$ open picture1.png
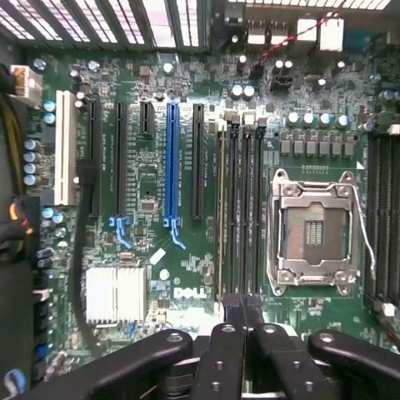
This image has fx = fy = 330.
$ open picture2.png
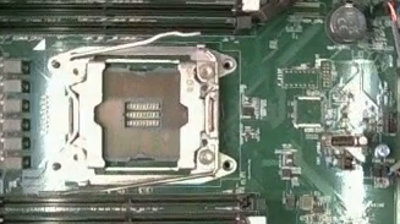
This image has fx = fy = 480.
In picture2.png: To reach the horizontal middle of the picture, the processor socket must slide right.
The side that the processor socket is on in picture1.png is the right.
